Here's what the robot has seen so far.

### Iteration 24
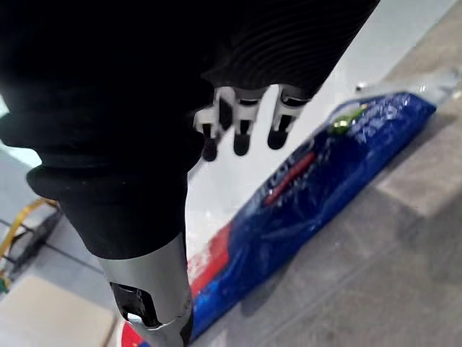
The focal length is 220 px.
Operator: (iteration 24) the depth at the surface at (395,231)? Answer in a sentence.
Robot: The surface at (395,231) sits about 3.3 inches away.
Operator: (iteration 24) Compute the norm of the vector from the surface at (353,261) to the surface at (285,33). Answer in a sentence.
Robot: That's roughly 3.5 inches.

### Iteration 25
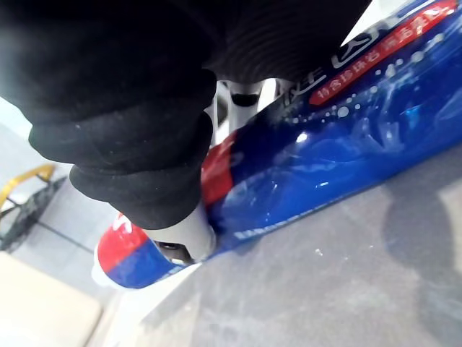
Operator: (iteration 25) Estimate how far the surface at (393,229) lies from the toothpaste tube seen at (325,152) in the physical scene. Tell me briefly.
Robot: approx 1.3 inches
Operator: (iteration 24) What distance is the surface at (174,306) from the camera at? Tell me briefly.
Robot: 3.4 inches or so.
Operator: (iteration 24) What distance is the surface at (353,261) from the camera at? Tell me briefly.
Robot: 3.4 inches.
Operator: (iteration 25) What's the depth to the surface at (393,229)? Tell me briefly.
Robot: About 2.8 inches from the camera.
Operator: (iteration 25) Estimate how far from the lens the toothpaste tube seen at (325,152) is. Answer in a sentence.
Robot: The toothpaste tube seen at (325,152) sits about 3.0 inches away.
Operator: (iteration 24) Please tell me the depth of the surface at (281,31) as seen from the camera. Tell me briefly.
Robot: Roughly 2.8 inches.
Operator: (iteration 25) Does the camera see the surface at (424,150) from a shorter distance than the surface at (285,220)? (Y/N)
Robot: Y
